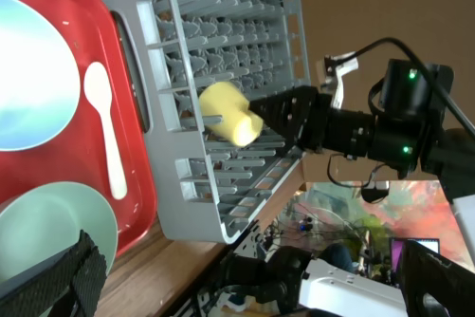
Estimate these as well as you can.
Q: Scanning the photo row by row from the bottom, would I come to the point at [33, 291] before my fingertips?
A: yes
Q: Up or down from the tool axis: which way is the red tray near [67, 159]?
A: down
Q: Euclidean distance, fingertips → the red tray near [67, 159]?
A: 29.1 centimetres
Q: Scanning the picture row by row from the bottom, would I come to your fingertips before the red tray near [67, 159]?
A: yes
